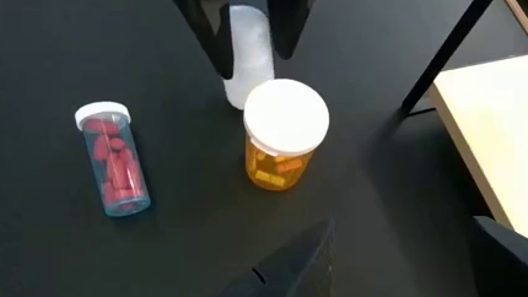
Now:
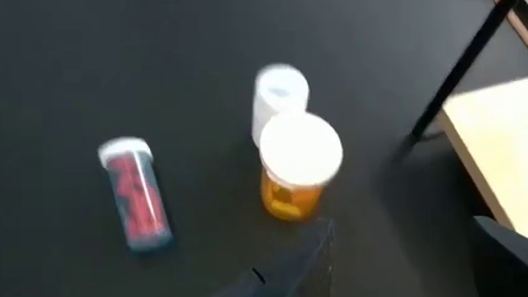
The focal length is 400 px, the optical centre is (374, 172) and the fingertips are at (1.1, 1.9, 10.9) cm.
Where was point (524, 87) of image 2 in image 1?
[517, 65]
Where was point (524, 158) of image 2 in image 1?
[515, 137]
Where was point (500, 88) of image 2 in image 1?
[492, 65]
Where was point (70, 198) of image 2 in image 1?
[43, 160]
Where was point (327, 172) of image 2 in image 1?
[313, 140]
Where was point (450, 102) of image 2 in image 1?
[441, 77]
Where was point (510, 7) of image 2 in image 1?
out of view
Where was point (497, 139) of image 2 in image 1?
[488, 116]
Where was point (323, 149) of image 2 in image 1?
[311, 118]
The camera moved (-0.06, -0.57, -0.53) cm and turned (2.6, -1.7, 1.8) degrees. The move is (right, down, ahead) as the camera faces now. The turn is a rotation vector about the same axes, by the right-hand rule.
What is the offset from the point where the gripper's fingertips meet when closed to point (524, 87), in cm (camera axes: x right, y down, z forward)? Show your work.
In image 1: (517, 65)
Lens distortion: small
Corrected for the turn = (517, 65) rotated by (-2.6, 1.7, -1.8) degrees = (526, 79)
Disparity in y = 79 - 87 = -8 px, too small to triangulate
Depth by eye ≈ 32.7 cm
Right of the camera = (x - centre x) * depth / focal length = (524 - 374) * 32.7 / 400 = 12.3 cm
Down from the camera = (y - centre y) * depth / focal length = (87 - 172) * 32.7 / 400 = -6.9 cm
Offset = (right, down, depth) - fingertips = (12.3, -6.9, 32.7) - (1.1, 1.9, 10.9) = (11.2, -8.8, 21.8) cm
Between the fingers? no
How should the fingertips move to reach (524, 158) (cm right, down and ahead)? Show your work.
In image 1: (515, 137)
Lens distortion: small
Corrected for the turn = (515, 137) rotated by (-2.6, 1.7, -1.8) degrees = (527, 150)
Disparity in y = 150 - 158 = -8 px, too small to triangulate
Depth by eye ≈ 29.2 cm
Right of the camera = (x - centre x) * depth / focal length = (524 - 374) * 29.2 / 400 = 10.9 cm
Down from the camera = (y - centre y) * depth / focal length = (158 - 172) * 29.2 / 400 = -1.0 cm
Offset = (right, down, depth) - fingertips = (10.9, -1.0, 29.2) - (1.1, 1.9, 10.9) = (9.8, -2.9, 18.3) cm
Between the fingers? no
